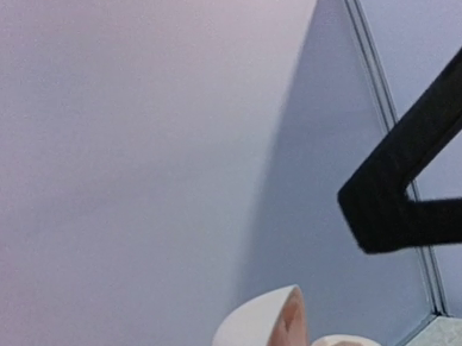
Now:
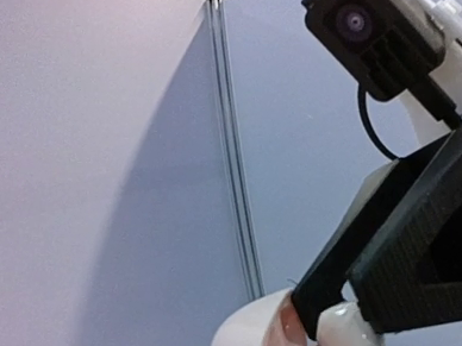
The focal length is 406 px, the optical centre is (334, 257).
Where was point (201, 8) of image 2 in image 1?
out of view
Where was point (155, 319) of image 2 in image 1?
[319, 273]
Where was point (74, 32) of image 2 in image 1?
[194, 3]
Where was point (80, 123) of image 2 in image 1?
[218, 86]
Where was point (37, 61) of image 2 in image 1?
[162, 35]
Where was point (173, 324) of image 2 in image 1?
[338, 277]
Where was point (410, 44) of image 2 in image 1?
moved
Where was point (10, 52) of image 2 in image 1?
[132, 32]
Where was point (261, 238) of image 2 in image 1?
[423, 184]
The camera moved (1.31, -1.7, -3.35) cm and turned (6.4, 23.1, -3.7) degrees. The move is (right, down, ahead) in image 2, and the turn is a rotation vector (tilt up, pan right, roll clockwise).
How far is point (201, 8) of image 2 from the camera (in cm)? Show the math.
In image 1: out of view, so can't triangulate
Depth ≈ 81.5 cm
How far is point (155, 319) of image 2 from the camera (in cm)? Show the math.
In image 1: (319, 273)
Lens distortion: too large to triangulate
Depth ≈ 72.6 cm
